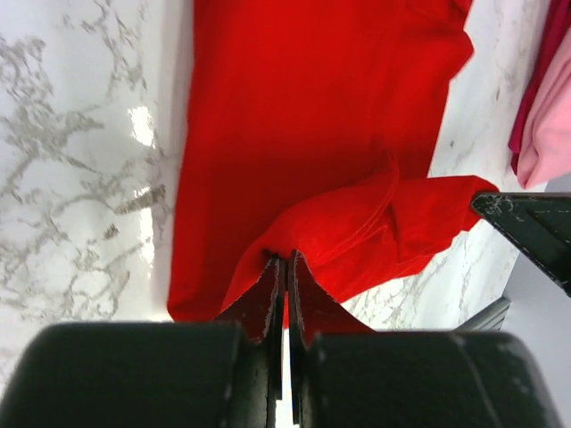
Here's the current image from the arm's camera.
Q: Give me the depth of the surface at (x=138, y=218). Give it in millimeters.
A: around 176 millimeters
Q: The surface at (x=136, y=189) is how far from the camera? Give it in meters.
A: around 0.170 meters
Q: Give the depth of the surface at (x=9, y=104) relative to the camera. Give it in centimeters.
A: around 12.9 centimeters
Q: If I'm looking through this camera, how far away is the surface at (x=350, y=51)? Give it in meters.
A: around 0.208 meters
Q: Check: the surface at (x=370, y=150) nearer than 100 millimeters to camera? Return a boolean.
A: false
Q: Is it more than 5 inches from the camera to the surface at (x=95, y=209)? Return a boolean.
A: true
